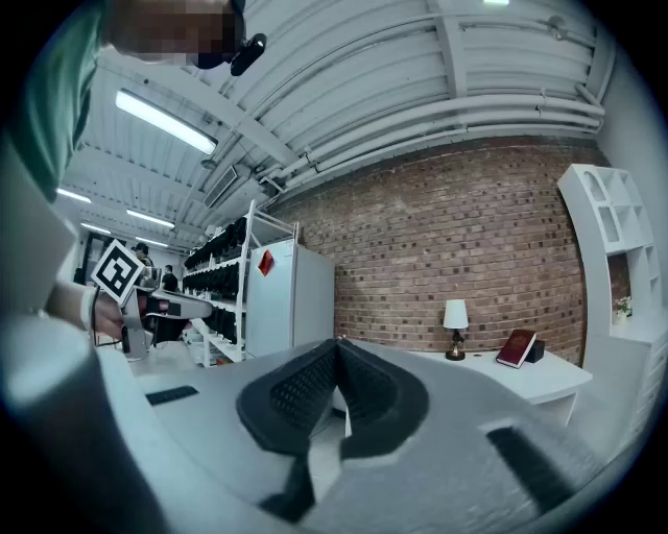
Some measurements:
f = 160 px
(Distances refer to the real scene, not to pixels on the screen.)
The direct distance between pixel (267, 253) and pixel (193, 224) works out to 4.36 meters.
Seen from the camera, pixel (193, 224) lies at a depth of 3.49 meters.
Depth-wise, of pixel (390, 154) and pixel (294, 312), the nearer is pixel (294, 312).
